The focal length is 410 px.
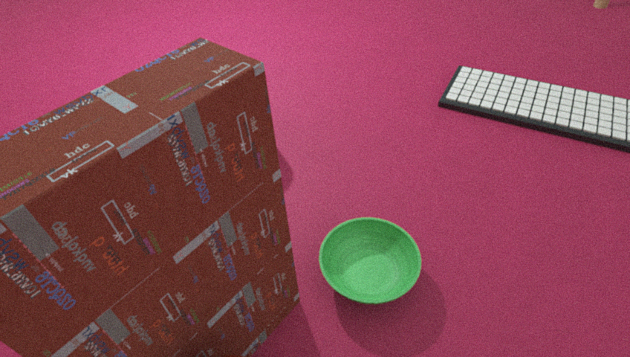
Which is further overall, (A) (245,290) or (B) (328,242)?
(B) (328,242)

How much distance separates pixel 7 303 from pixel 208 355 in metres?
0.19

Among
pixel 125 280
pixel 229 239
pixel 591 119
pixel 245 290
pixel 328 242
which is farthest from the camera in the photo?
pixel 591 119

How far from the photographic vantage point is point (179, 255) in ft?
0.87

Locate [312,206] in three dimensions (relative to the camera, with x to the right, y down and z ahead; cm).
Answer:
(-0.4, 3.8, 55.7)

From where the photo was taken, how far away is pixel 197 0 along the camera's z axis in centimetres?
110.1

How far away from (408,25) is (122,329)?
2.869 ft

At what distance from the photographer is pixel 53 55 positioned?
91.5cm

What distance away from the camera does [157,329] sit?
27.9 centimetres

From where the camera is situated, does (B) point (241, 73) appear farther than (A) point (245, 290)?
No

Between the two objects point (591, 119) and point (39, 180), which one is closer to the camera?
point (39, 180)

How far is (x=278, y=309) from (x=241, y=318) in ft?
0.20

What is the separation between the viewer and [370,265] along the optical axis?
482 millimetres

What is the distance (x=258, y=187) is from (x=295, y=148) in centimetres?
34.9

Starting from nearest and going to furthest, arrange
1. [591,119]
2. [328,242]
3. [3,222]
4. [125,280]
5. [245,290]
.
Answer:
[3,222], [125,280], [245,290], [328,242], [591,119]

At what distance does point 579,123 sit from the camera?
0.63m

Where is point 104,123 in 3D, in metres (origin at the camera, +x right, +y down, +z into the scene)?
(-0.110, -0.029, 0.212)

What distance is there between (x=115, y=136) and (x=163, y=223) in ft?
0.20

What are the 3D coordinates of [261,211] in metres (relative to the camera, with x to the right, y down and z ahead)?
(-0.042, 0.026, 0.318)

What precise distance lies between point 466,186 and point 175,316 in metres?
0.43

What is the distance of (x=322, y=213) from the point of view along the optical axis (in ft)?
1.80

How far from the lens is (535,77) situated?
75.3 centimetres

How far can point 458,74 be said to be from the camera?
74.9cm
